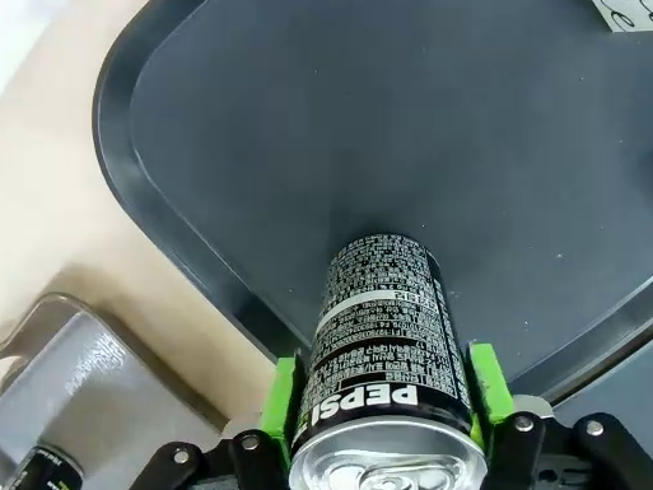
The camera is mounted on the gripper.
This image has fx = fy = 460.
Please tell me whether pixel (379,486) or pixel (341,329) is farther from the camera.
Out of pixel (379,486) and pixel (341,329), the one further from the camera is pixel (341,329).
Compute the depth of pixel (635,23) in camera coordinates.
Relative to the camera, pixel (635,23) sits at a depth of 13.2 cm.
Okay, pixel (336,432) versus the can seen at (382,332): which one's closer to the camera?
Between pixel (336,432) and the can seen at (382,332), the one that comes first in depth is pixel (336,432).
